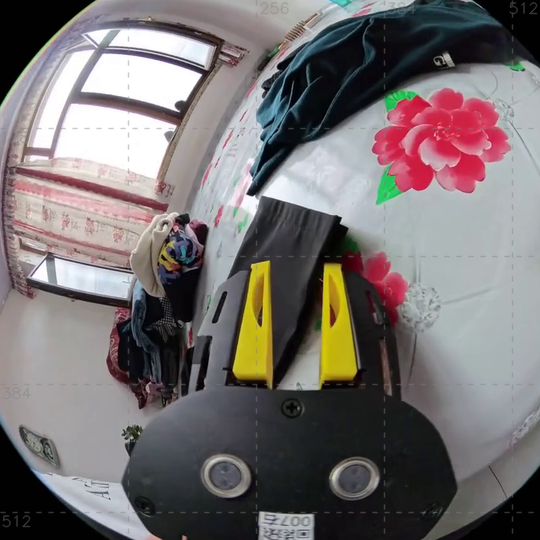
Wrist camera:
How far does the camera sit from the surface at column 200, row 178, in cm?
In camera coordinates, the surface at column 200, row 178 has a depth of 173.3 centimetres.
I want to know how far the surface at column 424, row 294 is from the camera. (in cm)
From the look of it, the surface at column 424, row 294 is 10.6 centimetres from the camera.
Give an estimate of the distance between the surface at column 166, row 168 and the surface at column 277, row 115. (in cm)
Straight-line distance, the surface at column 166, row 168 to the surface at column 277, row 115: 180.3 centimetres.
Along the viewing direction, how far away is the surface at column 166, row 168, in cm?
From the viewpoint of this photo, the surface at column 166, row 168 is 156.6 centimetres away.
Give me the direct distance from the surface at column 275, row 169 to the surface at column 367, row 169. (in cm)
The surface at column 275, row 169 and the surface at column 367, row 169 are 23.4 centimetres apart.
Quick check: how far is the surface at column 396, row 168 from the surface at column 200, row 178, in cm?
distance from the surface at column 396, row 168 to the surface at column 200, row 178 is roughly 202.0 centimetres
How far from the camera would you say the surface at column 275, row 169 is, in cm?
The distance from the camera to the surface at column 275, row 169 comes out to 35.4 centimetres.
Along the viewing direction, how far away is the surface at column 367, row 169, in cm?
The camera sees the surface at column 367, row 169 at a depth of 16.7 centimetres.
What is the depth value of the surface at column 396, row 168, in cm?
From the viewpoint of this photo, the surface at column 396, row 168 is 13.7 centimetres away.
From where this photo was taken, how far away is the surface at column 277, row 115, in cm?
The camera is separated from the surface at column 277, row 115 by 32.8 centimetres.
